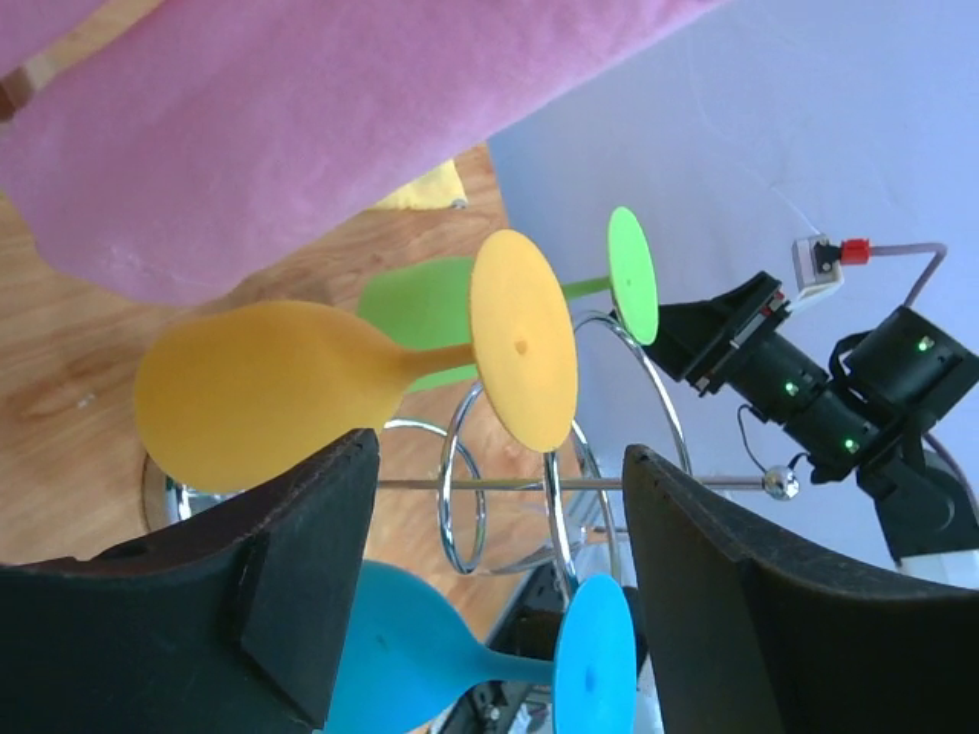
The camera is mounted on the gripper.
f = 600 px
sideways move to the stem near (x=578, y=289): right: 4.1 centimetres
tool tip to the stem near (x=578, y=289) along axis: 16.8 centimetres
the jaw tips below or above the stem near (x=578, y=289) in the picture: below
